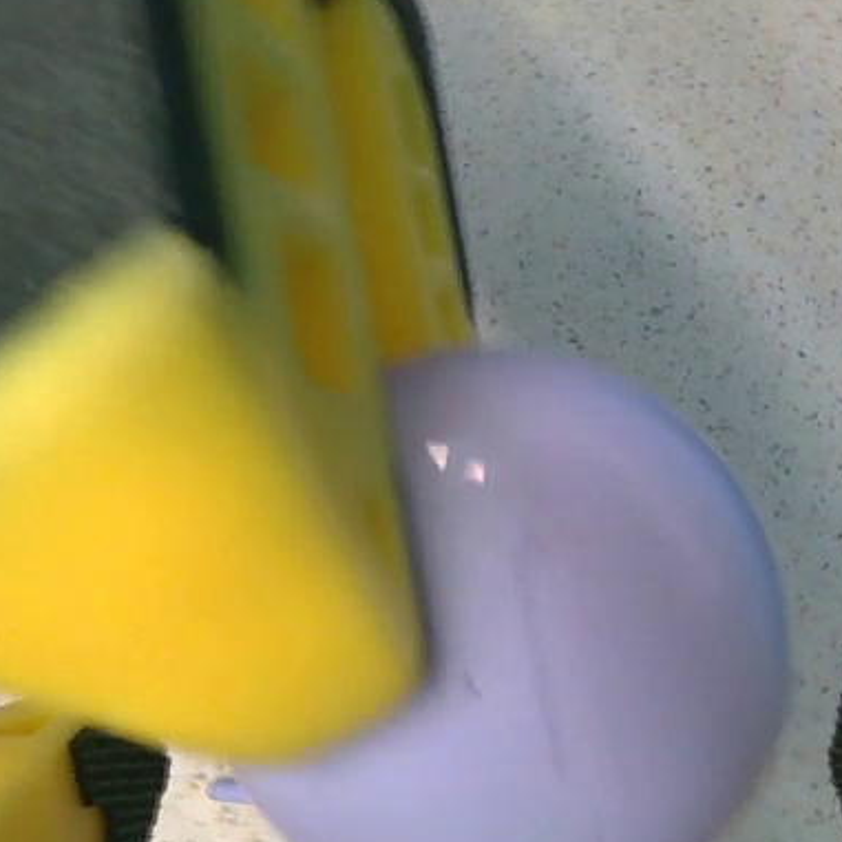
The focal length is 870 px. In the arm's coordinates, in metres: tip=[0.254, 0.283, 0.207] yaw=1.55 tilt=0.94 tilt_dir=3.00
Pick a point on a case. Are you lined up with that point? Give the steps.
Case: at (549, 637)
Where the gripper would land if it went straight down: (497, 723)
Gap right in the image ≈ -0.002 m
Gap up in the image ≈ 0.002 m
Image right, in the arm's axes = (cos(yaw), sin(yaw)) = (cos(1.55), sin(1.55)) = (0.021, 1.000)
Image up, in the arm's axes = (-sin(yaw), cos(yaw)) = (-1.000, 0.021)
Move = gap right × image right + gap up × image up = -0.002 × (0.021, 1.000) + 0.002 × (-1.000, 0.021) = (-0.002, -0.002) m
New position = tip + move = (0.254, 0.283) + (-0.002, -0.002) = (0.252, 0.281) m
Length of the move = √((-0.002)² + (-0.002)²) = 0.003 m
Lined up (within 0.02 m)? 0.003 < 0.02, so yes
